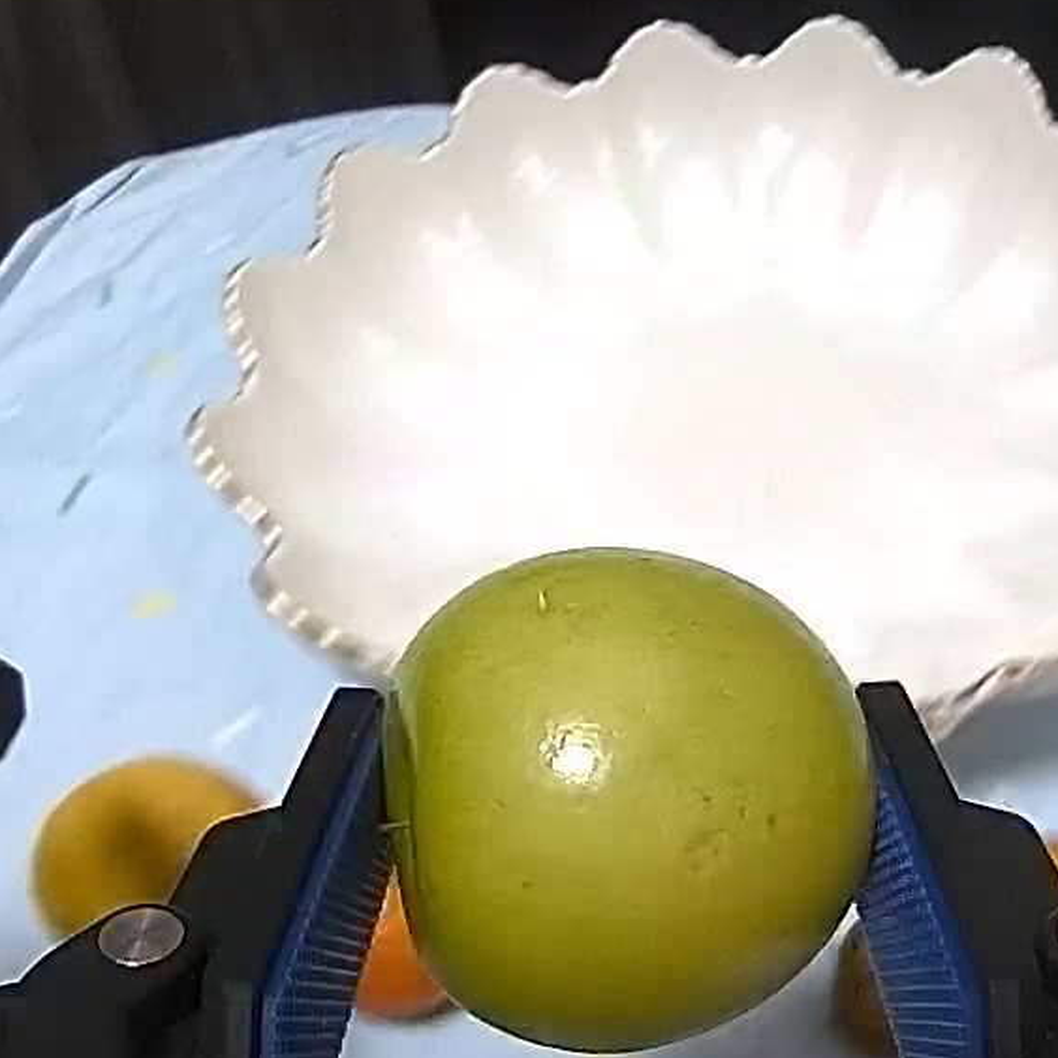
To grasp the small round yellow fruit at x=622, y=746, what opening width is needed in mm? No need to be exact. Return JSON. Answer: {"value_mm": 43}
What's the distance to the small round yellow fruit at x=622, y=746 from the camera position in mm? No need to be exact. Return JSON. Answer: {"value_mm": 88}
